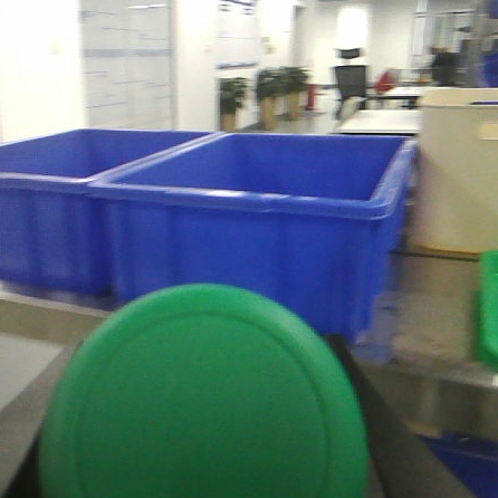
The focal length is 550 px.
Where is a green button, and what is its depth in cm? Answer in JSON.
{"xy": [201, 427], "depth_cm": 8.3}
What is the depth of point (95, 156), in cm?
118.8
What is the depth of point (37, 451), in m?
0.086
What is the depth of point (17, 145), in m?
0.982
